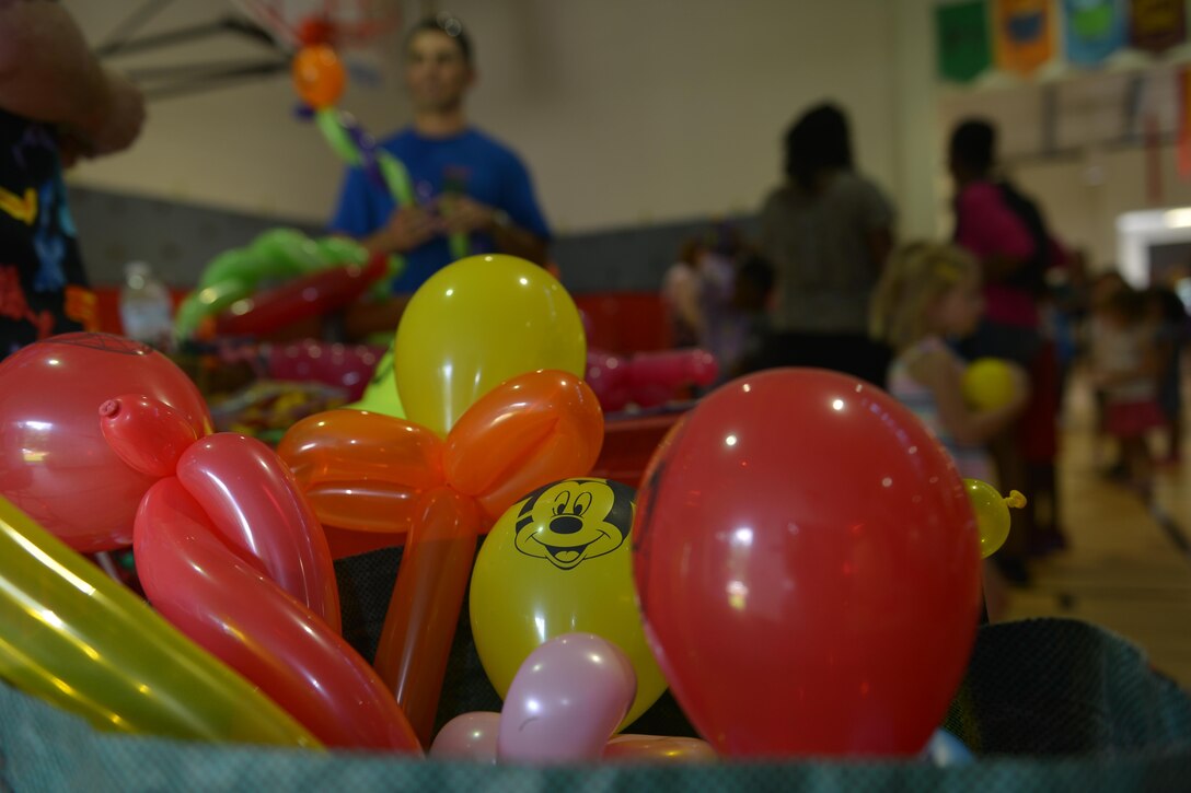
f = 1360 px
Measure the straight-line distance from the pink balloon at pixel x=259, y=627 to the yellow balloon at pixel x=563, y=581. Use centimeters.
21.6 centimeters

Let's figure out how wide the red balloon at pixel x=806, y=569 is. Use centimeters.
20.0 centimeters

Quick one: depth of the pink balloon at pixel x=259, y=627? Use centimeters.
87.5 centimeters

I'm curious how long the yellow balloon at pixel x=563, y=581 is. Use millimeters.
184 millimeters

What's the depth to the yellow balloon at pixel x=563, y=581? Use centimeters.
97.1 centimeters

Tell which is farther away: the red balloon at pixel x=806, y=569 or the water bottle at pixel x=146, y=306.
the water bottle

